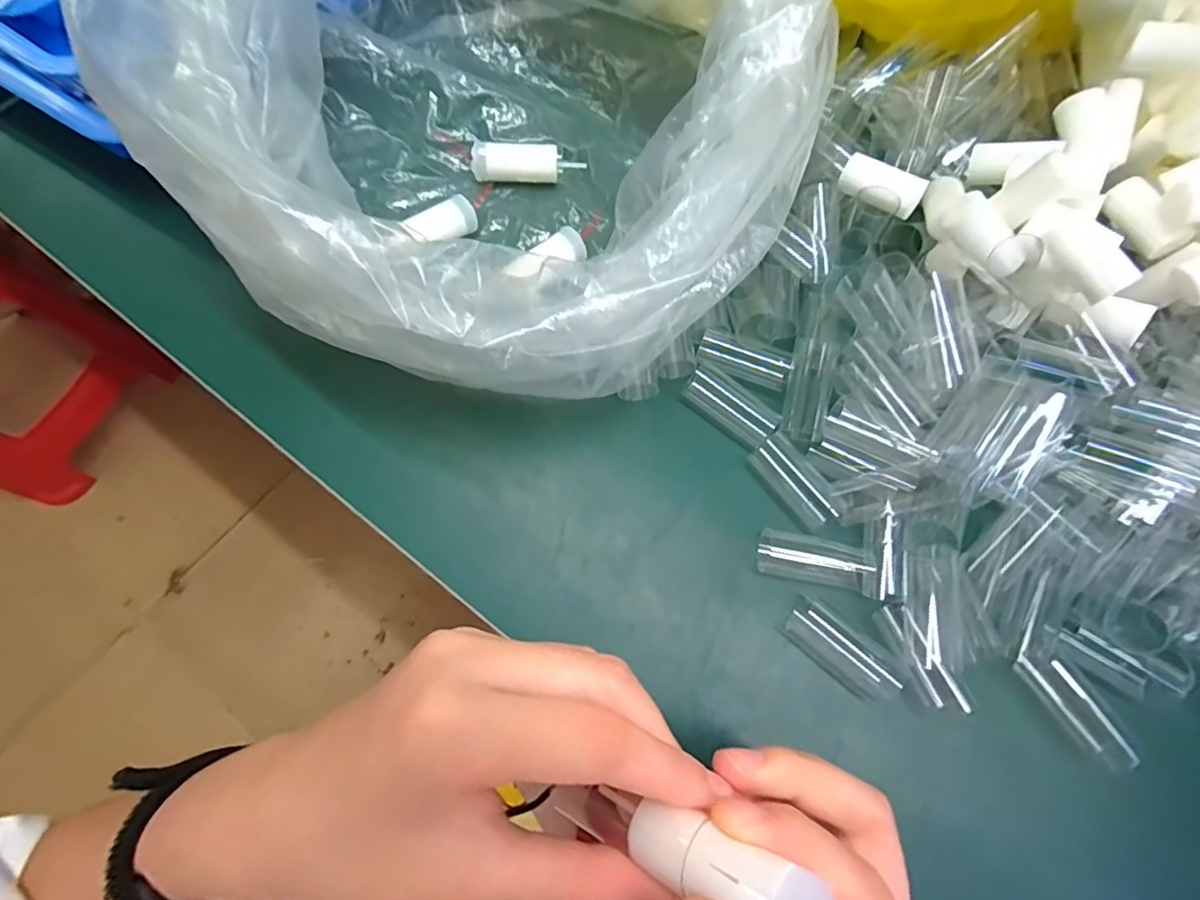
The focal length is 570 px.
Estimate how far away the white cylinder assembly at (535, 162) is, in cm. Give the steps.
Opposite edges: (470, 161), (586, 164)
Physical size ≈ 6.7 cm
Size in the image = √((586 − 470)² + (164 − 161)²) = 116 px
Distance = focal length × physical size ÷ size in the image = 570 × 6.7 ÷ 116 = 32.9 cm
